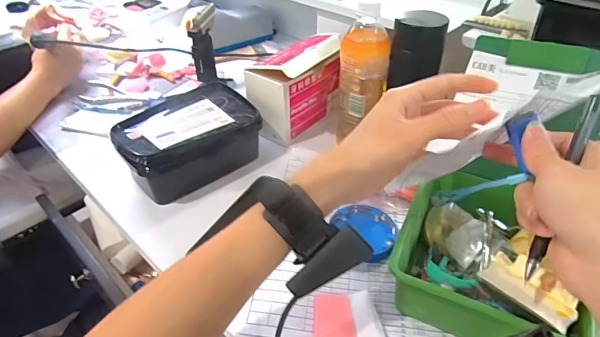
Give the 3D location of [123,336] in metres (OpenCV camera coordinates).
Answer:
(-0.117, 0.112, 0.259)

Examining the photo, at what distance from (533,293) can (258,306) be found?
24.6 cm

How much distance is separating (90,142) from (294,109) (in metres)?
0.335

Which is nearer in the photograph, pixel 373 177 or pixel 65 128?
pixel 373 177

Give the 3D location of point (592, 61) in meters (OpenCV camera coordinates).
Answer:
(0.282, -0.103, 0.377)

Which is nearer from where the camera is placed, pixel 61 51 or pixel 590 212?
pixel 590 212

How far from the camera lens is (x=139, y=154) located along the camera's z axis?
47.2 centimetres

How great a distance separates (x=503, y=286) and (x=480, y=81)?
169 millimetres

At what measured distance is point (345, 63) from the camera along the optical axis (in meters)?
0.510

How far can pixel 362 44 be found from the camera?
494 millimetres

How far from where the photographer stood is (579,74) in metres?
0.383

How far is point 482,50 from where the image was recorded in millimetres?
421

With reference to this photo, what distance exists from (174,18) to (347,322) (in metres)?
0.846

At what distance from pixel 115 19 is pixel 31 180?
1.654 feet

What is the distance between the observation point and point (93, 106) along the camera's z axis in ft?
2.279

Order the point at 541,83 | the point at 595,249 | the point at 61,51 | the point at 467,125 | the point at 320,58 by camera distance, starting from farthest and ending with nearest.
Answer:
the point at 61,51 → the point at 320,58 → the point at 541,83 → the point at 467,125 → the point at 595,249

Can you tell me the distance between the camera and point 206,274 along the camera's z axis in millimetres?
279

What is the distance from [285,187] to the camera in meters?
0.286

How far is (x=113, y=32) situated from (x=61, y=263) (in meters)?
0.591

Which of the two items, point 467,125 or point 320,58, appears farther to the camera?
point 320,58

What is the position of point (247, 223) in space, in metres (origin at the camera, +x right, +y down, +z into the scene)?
(-0.038, 0.040, 0.285)

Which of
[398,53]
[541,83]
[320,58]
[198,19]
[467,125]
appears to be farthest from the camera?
[198,19]

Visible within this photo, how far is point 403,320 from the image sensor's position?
38.0 centimetres
